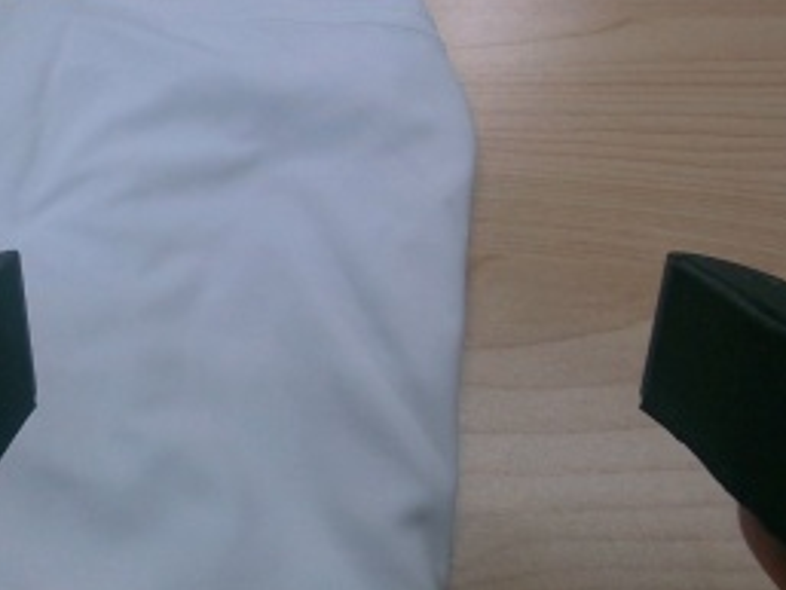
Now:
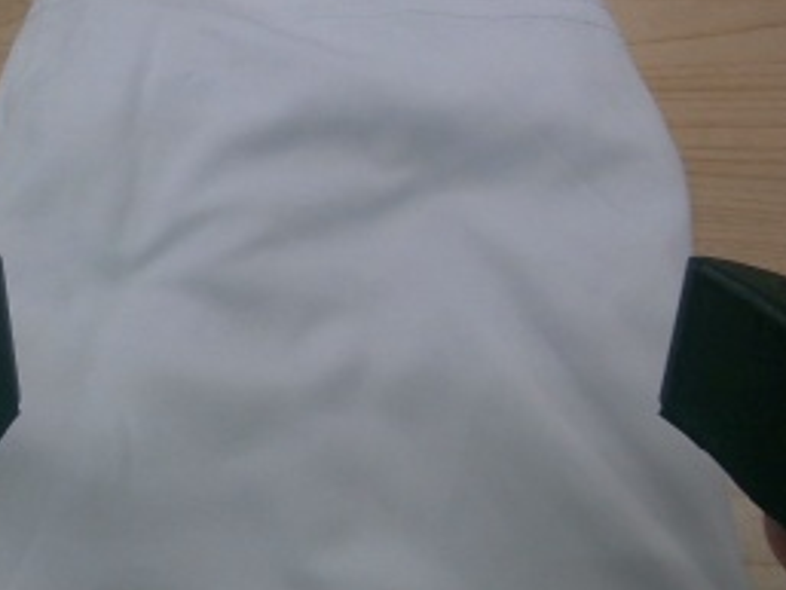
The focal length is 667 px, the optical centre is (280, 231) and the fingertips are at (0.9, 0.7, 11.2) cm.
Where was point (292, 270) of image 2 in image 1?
[150, 218]
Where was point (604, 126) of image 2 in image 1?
[414, 111]
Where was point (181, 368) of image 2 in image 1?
[56, 291]
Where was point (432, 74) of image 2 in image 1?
[281, 68]
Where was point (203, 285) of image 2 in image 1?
[79, 228]
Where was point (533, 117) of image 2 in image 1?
[359, 103]
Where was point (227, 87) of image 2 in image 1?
[120, 77]
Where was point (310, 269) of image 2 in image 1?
[165, 218]
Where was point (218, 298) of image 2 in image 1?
[89, 237]
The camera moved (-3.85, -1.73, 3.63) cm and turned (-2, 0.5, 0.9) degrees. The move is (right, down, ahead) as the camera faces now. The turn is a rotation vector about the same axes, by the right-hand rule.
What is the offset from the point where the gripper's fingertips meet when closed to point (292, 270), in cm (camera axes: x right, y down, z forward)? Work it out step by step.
In image 1: (150, 218)
Lens distortion: small
With the camera's turn undone = (150, 218) rotated by (2, -0.5, -0.9) degrees = (143, 197)
Shift in x = 143 - 292 = -149 px
Pixels from centre = 143 - 280 = -137 px
Depth = (focal length × move right - pixels from centre × move ahead) / shift = (667 × (-3.85) - (-137) × 3.63) / (-149) = (-2567.95 - (-497.31)) / (-149) = -2070.64 / (-149) = 13.9 cm
Right of the camera = (x - centre x) × depth / focal length = (292 - 280) × 13.9 / 667 = 0.3 cm
Down from the camera = (y - centre y) × depth / focal length = (270 - 231) × 13.9 / 667 = 0.8 cm
From the fingertips = (right, down, depth) - fingertips = (0.3, 0.8, 13.9) - (0.9, 0.7, 11.2) = (-0.6, 0.1, 2.7) cm
If I closed now, would that point be between the fingertips? no
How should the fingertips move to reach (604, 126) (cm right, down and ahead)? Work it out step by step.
In image 1: (414, 111)
Lens distortion: small
With the camera's turn undone = (414, 111) rotated by (2, -0.5, -0.9) degrees = (407, 85)
Shift in x = 407 - 604 = -197 px
Pixels from centre = 407 - 280 = 127 px
Depth = (focal length × move right - pixels from centre × move ahead) / shift = (667 × (-3.85) - 127 × 3.63) / (-197) = (-2567.95 - 461.01) / (-197) = -3028.96 / (-197) = 15.4 cm
Right of the camera = (x - centre x) × depth / focal length = (604 - 280) × 15.4 / 667 = 7.5 cm
Down from the camera = (y - centre y) × depth / focal length = (126 - 231) × 15.4 / 667 = -2.4 cm
From the fingertips = (right, down, depth) - fingertips = (7.5, -2.4, 15.4) - (0.9, 0.7, 11.2) = (6.6, -3.1, 4.2) cm
If I closed now, would that point be between the fingertips? no
